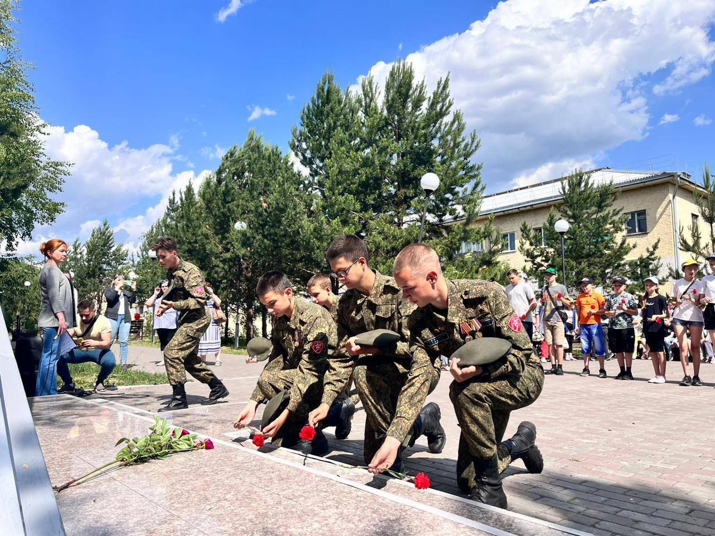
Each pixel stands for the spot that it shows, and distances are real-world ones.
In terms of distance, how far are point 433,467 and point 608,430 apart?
2.32m

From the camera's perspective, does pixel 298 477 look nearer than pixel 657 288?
Yes

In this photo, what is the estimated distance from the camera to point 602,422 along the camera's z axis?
575cm

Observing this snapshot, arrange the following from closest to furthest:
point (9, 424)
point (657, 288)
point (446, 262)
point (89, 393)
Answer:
point (9, 424)
point (89, 393)
point (657, 288)
point (446, 262)

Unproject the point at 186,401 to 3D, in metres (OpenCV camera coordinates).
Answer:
(-2.00, 1.57, 6.46)

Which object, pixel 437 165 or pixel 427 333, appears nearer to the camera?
pixel 427 333

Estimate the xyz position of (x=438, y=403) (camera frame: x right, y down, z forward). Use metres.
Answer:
(1.07, 1.79, 7.29)

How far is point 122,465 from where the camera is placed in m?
3.64

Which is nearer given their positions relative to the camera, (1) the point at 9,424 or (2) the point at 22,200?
(1) the point at 9,424

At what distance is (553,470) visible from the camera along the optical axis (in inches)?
155

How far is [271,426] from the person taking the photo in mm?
3777

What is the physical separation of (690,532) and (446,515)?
1268 mm

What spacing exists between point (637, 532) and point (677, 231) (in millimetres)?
29753

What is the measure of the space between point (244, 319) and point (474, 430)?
27.3 meters

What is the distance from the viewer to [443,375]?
1130 centimetres

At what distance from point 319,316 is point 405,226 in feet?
60.8

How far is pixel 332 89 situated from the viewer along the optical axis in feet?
86.5

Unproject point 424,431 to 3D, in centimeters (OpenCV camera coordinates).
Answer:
(49, 119, 402)

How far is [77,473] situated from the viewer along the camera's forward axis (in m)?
3.48

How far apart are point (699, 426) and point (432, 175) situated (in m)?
9.09

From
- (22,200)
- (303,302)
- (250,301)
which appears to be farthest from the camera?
(22,200)

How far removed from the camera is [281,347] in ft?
15.3

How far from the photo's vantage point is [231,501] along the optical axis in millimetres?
2863
